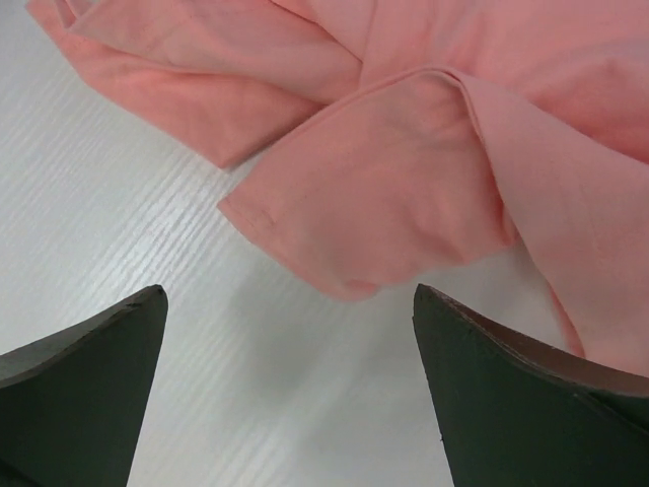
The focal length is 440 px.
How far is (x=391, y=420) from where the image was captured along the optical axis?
20.7cm

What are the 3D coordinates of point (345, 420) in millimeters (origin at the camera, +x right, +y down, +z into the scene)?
(9, 83, 207)

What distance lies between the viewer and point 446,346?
0.120 metres

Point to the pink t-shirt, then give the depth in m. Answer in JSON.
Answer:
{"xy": [392, 193], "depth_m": 0.209}

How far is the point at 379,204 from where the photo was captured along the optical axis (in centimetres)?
20.9

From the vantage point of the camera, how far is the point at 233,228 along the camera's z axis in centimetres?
20.6

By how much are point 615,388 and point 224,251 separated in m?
0.166

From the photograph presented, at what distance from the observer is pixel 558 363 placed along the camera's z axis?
85mm

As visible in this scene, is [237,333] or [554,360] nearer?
[554,360]

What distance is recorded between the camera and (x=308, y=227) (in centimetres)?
20.7

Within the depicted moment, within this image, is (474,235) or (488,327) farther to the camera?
(474,235)

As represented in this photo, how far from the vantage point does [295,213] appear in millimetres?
207

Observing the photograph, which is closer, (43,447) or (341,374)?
(43,447)

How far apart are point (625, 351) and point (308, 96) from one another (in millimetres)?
185

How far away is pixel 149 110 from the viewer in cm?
20.4

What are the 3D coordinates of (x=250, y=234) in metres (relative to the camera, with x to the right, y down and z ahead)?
(-0.035, -0.004, 0.206)

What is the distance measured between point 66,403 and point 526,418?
3.39 inches

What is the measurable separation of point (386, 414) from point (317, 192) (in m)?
0.109
